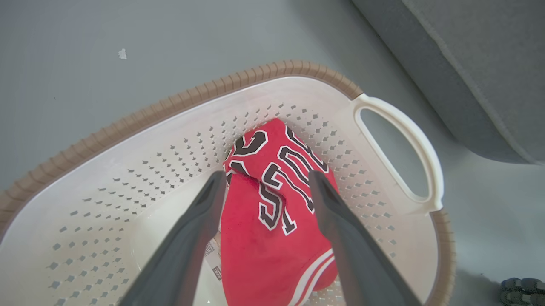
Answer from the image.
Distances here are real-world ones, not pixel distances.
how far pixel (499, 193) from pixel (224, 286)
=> 56 centimetres
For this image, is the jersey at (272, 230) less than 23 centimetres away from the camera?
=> yep
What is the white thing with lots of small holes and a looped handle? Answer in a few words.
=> A laundry basket
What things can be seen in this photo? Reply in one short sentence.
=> There is a white basket with a red jersey in it, a grey piece of furniture, a knobbly black object, and two dark gripper fingers on a grey floor scene.
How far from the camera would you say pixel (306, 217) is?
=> 18 centimetres
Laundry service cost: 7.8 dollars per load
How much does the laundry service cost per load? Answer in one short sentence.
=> The laundry service costs 7.8 dollars per load.
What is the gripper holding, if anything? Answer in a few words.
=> Nothing; its fingers look open
